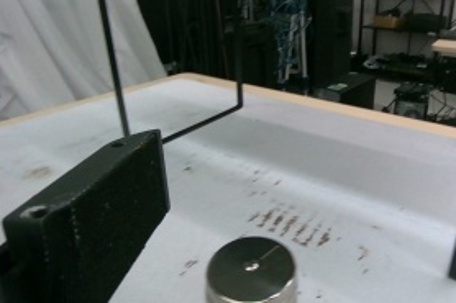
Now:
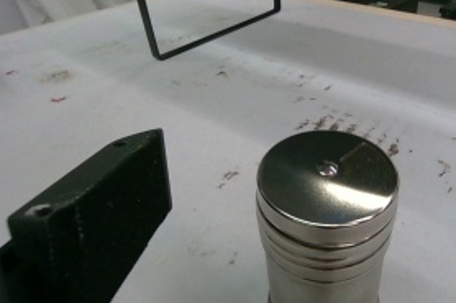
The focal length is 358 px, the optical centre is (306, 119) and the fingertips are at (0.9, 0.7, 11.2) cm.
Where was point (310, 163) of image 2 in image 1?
[240, 261]
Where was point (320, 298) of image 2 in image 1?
out of view
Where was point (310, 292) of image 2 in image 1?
out of view
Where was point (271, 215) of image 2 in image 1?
[214, 297]
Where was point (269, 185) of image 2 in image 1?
[213, 276]
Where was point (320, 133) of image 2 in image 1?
[252, 239]
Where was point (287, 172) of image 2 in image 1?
[225, 267]
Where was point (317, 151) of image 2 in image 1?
[246, 252]
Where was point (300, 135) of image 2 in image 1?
[238, 240]
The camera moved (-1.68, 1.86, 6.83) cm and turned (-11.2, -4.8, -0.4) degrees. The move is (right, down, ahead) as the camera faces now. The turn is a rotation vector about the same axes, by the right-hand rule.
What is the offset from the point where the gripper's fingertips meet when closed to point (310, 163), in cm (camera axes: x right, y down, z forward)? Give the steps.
In image 1: (240, 261)
Lens distortion: small
Corrected for the turn = (240, 261) rotated by (11.2, 4.8, 0.4) degrees = (273, 183)
Disparity in x = 273 − 310 = -37 px
Pixels from centre = 273 − 306 = -33 px
Depth = (focal length × move right − pixels from centre × move ahead) / disparity = (358 × (-1.68) − (-33) × 6.83) / (-37) = (-601.44 − (-225.39)) / (-37) = -376.05 / (-37) = 10.2 cm
Right of the camera = (x − centre x) × depth / focal length = (310 − 306) × 10.2 / 358 = 0.1 cm
Down from the camera = (y − centre y) × depth / focal length = (163 − 119) × 10.2 / 358 = 1.3 cm
From the fingertips = (right, down, depth) − fingertips = (0.1, 1.3, 10.2) − (0.9, 0.7, 11.2) = (-0.8, 0.6, -1.0) cm
Is that point where the fingertips would close? yes
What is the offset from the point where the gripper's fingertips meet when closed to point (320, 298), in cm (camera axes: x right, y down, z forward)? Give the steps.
In image 1: out of view, so can't triangulate
Depth by eye ≈ 10.4 cm
Right of the camera = (x − centre x) × depth / focal length = (320 − 306) × 10.4 / 358 = 0.4 cm
Down from the camera = (y − centre y) × depth / focal length = (298 − 119) × 10.4 / 358 = 5.2 cm
From the fingertips = (right, down, depth) − fingertips = (0.4, 5.2, 10.4) − (0.9, 0.7, 11.2) = (-0.5, 4.5, -0.8) cm
Is that point where the fingertips would close? no
